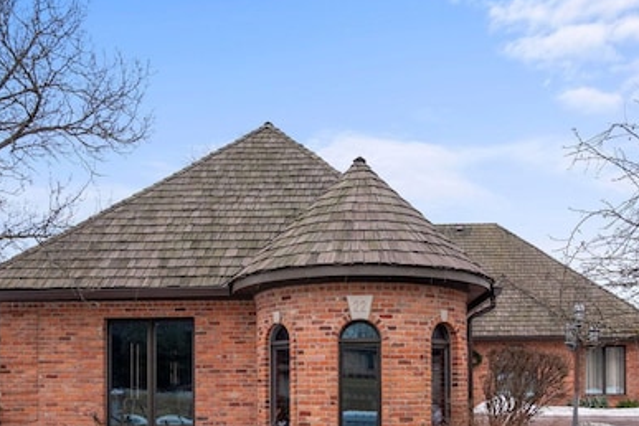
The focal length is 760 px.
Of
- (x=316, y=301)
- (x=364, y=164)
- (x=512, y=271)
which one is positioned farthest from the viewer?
(x=512, y=271)

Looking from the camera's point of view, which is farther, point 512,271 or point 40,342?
point 512,271

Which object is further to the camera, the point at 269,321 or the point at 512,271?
the point at 512,271

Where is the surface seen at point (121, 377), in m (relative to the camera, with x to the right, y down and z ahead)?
(-3.14, 2.61, 12.10)

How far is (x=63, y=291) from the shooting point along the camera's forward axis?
1188cm

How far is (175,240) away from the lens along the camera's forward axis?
12.7 m

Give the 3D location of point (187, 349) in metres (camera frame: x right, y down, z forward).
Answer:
(-2.09, 2.17, 12.08)

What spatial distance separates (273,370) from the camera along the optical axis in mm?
11123

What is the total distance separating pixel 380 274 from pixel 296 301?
51.9 inches

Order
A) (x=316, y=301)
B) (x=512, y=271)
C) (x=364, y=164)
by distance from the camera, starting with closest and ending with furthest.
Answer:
(x=316, y=301) → (x=364, y=164) → (x=512, y=271)

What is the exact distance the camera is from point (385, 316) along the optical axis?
1026 cm

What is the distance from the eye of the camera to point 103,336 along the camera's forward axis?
478 inches

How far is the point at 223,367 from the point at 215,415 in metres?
0.75

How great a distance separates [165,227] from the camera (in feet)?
43.1

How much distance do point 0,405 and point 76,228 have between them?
10.3ft

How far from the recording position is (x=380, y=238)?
1040 cm

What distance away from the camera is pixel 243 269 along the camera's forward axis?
11.3m

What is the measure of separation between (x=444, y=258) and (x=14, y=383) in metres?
7.07

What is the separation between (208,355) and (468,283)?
165 inches

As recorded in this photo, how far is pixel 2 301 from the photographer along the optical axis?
1228 centimetres

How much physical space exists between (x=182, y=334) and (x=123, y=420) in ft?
5.37

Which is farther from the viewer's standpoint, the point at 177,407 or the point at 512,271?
the point at 512,271

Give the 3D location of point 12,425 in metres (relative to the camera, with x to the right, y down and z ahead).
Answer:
(-4.81, 3.33, 11.98)
